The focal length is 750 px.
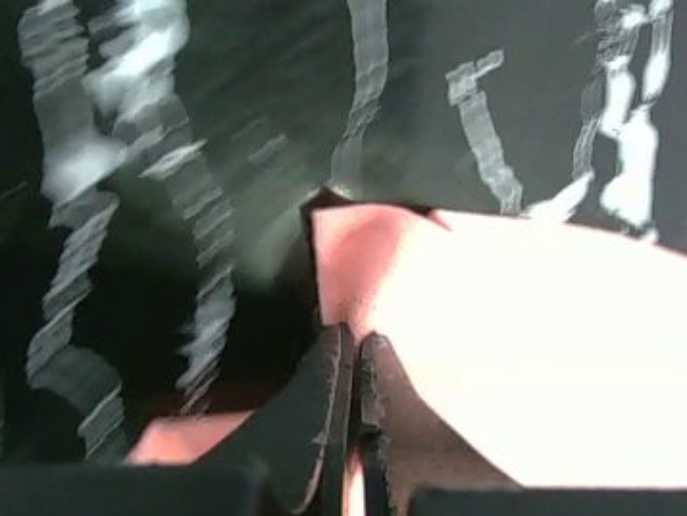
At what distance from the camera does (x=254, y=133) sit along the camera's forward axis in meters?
0.14

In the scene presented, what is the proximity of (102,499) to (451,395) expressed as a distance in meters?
0.15

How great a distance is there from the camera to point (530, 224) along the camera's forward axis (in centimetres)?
17.9

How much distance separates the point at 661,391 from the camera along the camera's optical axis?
226mm

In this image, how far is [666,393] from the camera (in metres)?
0.23

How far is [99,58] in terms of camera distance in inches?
4.70

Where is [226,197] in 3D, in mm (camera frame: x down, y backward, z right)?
(-11, -136, -21)

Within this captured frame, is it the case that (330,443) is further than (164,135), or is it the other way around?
(164,135)

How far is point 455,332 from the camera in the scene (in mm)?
174

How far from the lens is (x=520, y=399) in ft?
0.63

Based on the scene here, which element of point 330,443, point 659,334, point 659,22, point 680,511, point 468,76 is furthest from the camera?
point 659,334

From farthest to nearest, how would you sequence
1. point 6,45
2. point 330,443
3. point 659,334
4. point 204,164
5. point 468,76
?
point 659,334 > point 468,76 > point 204,164 > point 6,45 > point 330,443

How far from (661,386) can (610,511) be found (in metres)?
0.21

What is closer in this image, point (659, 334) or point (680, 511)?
point (680, 511)

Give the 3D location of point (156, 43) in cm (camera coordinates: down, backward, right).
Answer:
(-3.5, -12.4, -3.1)

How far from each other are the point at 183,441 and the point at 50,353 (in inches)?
1.19

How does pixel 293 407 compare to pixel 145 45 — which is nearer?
pixel 293 407

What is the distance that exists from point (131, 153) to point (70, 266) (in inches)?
0.84

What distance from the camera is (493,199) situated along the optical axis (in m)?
0.17

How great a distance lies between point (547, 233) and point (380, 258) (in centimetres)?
5.2

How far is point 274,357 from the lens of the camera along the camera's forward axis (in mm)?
150

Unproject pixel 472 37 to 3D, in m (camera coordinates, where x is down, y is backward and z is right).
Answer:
(-0.047, -0.158, 0.027)

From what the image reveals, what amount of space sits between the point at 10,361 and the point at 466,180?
0.321 ft
